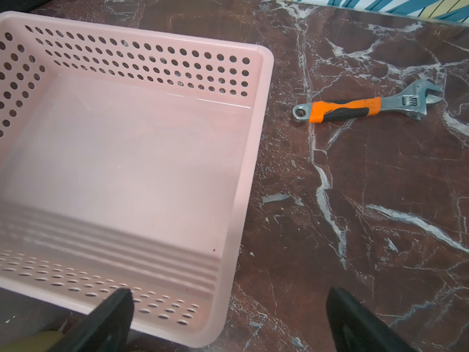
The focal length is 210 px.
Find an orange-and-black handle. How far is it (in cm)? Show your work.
Location: (320, 111)
Edges: (293, 114), (381, 106)
Size in the image = sqrt((381 - 293)^2 + (114 - 106)^2) = 88 px
Real size ≈ 11.4 cm
Distance = focal length * real size / size in the image = 210 * 11.4 / 88 = 27.2 cm
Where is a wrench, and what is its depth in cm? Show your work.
Location: (410, 102)
Edges: (309, 122), (438, 96)
Size in the image = sqrt((438 - 309)^2 + (122 - 96)^2) = 132 px
Real size ≈ 17.9 cm
Distance = focal length * real size / size in the image = 210 * 17.9 / 132 = 28.5 cm
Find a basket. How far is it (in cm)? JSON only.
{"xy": [98, 165], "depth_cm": 26.9}
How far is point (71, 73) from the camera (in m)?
0.31
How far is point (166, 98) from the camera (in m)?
0.30
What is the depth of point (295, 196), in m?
0.25
